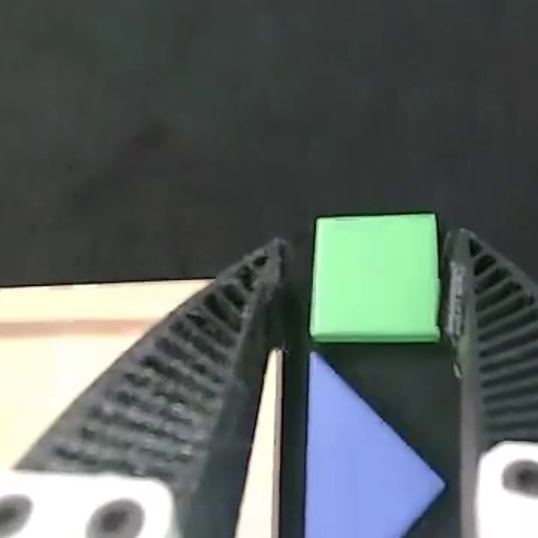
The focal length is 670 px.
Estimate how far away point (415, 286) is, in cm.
18.7
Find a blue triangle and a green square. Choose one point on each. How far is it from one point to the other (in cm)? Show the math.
Blue triangle: pixel (356, 459), depth: about 17.4 cm
Green square: pixel (374, 277), depth: about 18.9 cm
Offset across the image: about 4.4 cm
Depth offset = 18.9 - 17.4 = 1.5 cm
Total distance = sqrt(offset across the image^2 + depth offset^2) = sqrt(4.4^2 + 1.5^2) = 4.6 cm
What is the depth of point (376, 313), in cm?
18.5
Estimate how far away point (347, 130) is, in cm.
22.4
